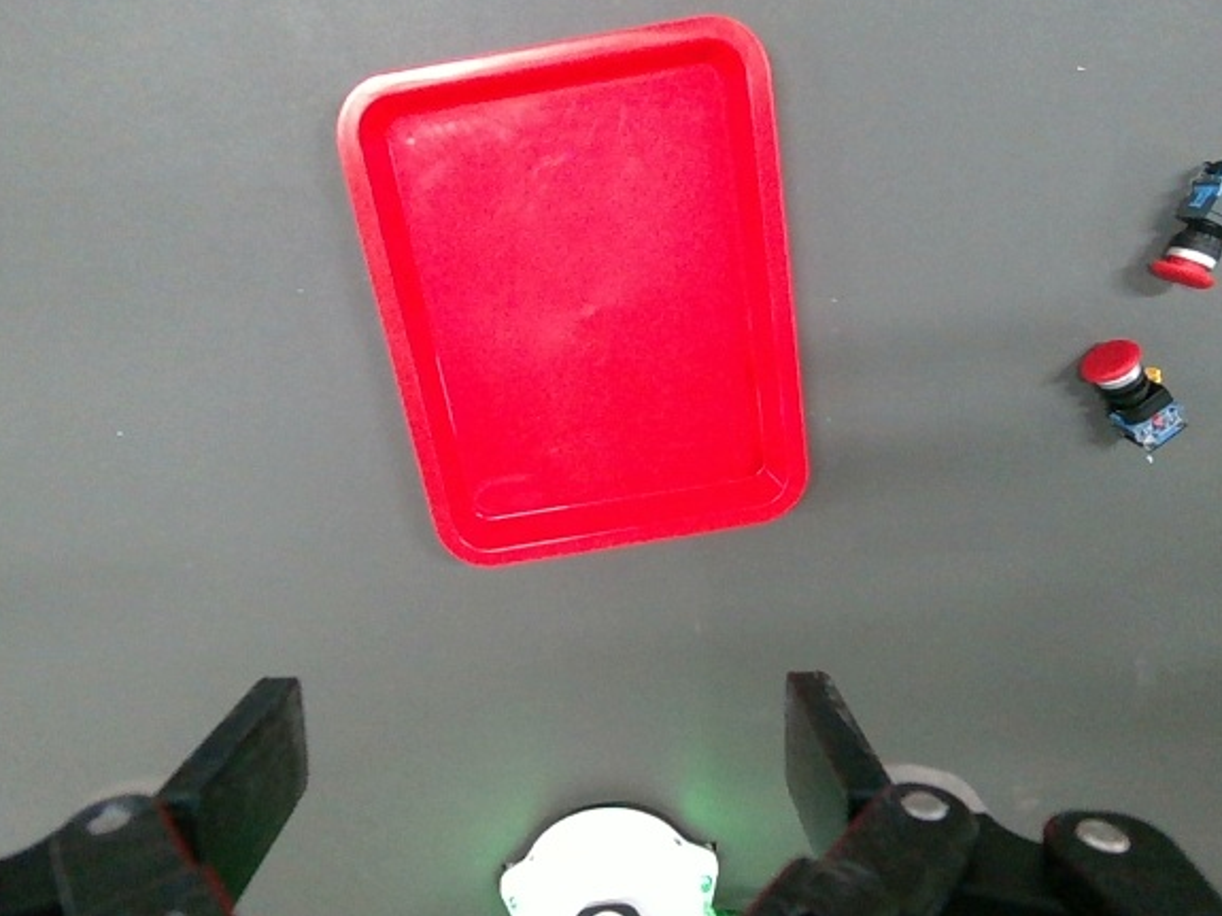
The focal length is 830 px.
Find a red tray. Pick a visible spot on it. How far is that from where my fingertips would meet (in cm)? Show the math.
Where the fingertips would meet: pixel (547, 728), depth ≈ 16.4 cm
Red tray: pixel (572, 222), depth ≈ 54.4 cm
Forward = object depth - fingertip depth = 54.4 - 16.4 = 38.0 cm
Right of the fingertips ≈ -0.7 cm
Down from the fingertips ≈ -19.1 cm
Straight-line distance = √(forward² + right² + down²) = √(38.0² + (-0.7)² + (-19.1)²) = 42.5 cm
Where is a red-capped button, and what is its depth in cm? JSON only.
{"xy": [1110, 360], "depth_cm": 56.4}
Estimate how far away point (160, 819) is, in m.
0.11
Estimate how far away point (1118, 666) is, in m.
0.66
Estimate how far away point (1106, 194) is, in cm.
54.8
